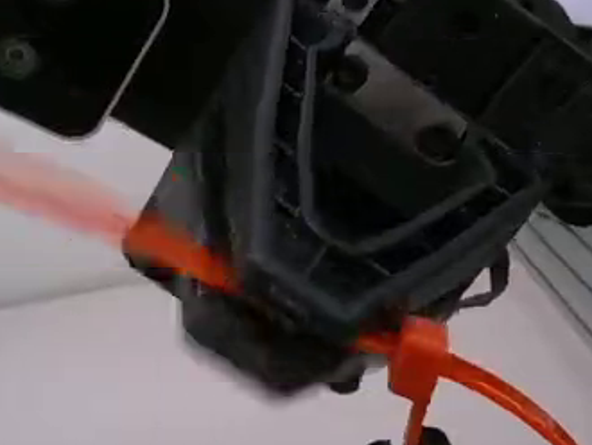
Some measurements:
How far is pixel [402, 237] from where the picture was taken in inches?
4.1
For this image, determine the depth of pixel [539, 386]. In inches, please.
24.1
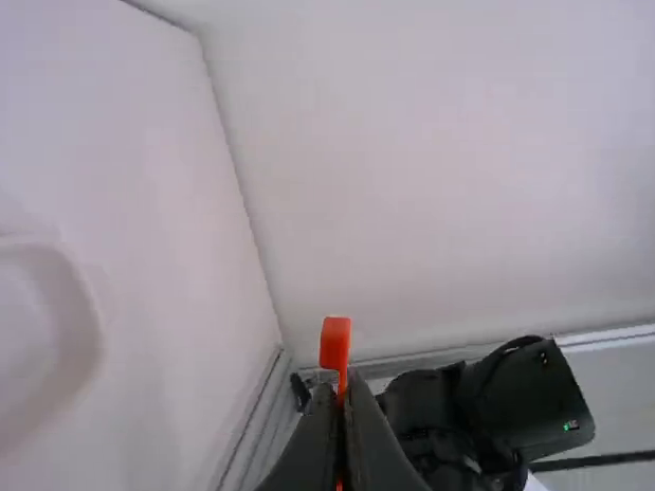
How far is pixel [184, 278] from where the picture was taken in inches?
24.2
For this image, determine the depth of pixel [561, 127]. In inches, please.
30.9
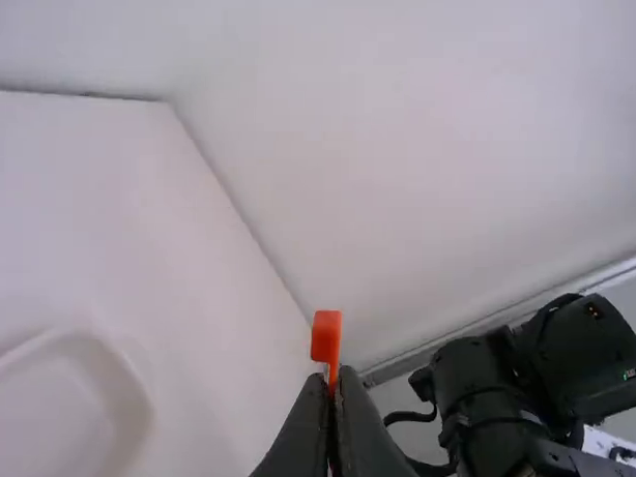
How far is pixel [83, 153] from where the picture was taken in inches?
21.9
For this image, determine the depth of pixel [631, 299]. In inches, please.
30.9
